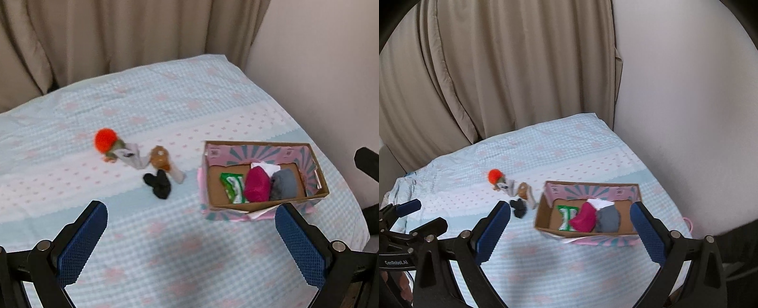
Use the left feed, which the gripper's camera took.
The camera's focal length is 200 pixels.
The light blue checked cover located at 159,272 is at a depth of 39 centimetres.
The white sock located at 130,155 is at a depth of 55 centimetres.
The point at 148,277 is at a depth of 38 centimetres.
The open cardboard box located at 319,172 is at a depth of 45 centimetres.
